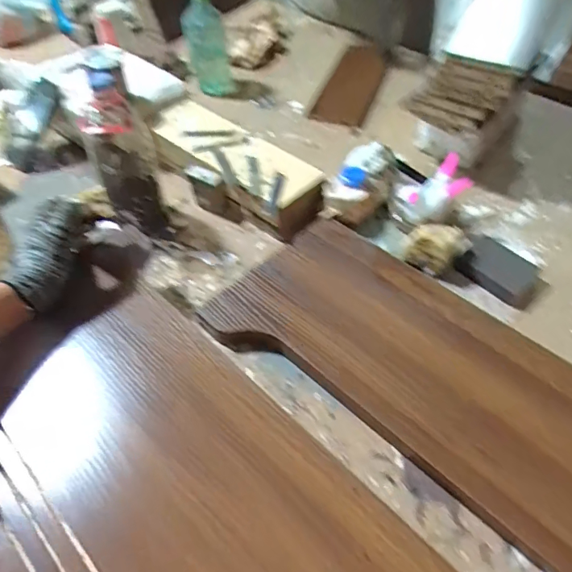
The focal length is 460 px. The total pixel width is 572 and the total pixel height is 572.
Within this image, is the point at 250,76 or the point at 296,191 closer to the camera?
the point at 296,191

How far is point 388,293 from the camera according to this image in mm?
589

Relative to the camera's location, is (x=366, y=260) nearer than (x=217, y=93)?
Yes

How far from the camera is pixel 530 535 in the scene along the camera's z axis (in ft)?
1.48

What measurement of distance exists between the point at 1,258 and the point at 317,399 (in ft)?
1.50

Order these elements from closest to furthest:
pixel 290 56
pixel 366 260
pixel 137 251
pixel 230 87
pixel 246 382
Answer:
pixel 246 382 < pixel 137 251 < pixel 366 260 < pixel 230 87 < pixel 290 56

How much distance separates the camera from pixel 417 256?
661 mm

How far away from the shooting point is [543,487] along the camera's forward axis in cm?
46.9

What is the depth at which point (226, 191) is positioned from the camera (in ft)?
2.29

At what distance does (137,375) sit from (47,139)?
621 mm

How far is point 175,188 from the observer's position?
29.70 inches

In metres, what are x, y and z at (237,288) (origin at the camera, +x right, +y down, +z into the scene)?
(-0.065, 0.004, 0.614)

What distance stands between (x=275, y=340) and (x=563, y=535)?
355 millimetres

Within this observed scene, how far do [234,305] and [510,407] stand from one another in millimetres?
345

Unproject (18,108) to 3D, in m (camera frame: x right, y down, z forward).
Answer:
(-0.496, -0.330, 0.849)

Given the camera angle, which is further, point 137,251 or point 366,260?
point 366,260

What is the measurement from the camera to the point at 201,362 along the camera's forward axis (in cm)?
46.8

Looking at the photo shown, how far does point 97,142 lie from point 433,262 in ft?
1.60

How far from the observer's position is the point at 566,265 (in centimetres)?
67.0

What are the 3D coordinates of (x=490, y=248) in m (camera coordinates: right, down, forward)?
(0.299, -0.055, 0.670)

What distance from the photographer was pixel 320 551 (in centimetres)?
36.9

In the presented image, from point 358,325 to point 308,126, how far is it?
48.2 centimetres

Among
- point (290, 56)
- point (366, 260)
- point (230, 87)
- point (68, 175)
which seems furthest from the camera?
point (290, 56)
